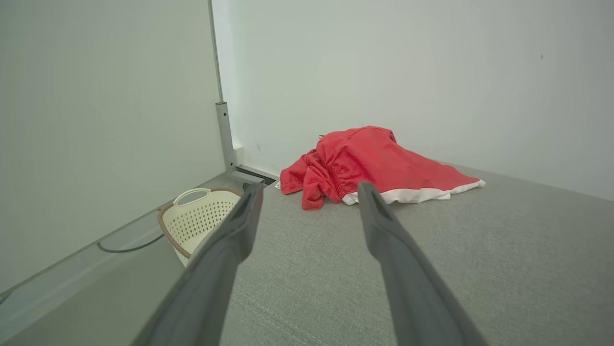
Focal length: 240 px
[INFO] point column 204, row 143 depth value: 887 millimeters
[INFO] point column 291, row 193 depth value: 400 millimeters
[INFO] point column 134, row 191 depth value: 701 millimeters
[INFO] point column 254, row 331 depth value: 225 millimeters
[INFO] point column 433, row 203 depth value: 355 millimeters
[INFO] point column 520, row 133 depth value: 571 millimeters
